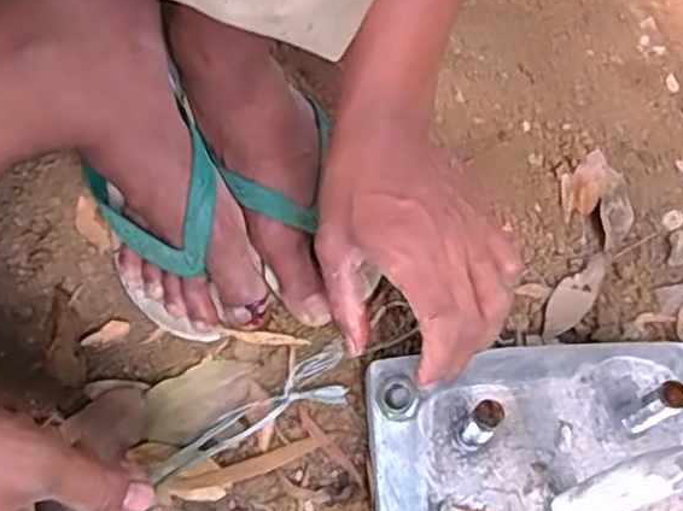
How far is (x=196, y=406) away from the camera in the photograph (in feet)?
1.65

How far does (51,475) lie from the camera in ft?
1.03

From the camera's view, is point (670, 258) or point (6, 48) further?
point (670, 258)

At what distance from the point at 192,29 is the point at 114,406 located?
0.24m

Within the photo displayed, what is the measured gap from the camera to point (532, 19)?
2.072 feet

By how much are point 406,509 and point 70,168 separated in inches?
12.99

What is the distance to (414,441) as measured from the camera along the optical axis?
0.44 meters

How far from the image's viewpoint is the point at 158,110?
455 millimetres

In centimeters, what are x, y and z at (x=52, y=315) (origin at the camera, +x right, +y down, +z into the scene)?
(-19.6, 4.1, 52.0)

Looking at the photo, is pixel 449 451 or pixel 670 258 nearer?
pixel 449 451

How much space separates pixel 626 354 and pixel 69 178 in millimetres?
394

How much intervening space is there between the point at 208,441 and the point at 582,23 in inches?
17.68

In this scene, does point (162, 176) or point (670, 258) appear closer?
point (162, 176)

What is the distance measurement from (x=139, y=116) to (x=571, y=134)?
0.33m

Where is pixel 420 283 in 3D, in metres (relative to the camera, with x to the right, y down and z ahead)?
(0.039, 0.014, 0.378)

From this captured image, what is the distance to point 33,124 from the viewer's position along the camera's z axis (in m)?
0.42

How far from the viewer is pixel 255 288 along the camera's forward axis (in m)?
0.50

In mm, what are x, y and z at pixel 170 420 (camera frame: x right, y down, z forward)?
(-112, 108, 502)

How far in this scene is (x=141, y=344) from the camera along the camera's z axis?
531mm

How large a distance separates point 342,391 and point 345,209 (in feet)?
0.45

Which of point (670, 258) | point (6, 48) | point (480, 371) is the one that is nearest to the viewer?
point (6, 48)

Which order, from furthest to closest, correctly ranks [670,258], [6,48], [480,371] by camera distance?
[670,258] > [480,371] > [6,48]

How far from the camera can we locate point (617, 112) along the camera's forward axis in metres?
0.61
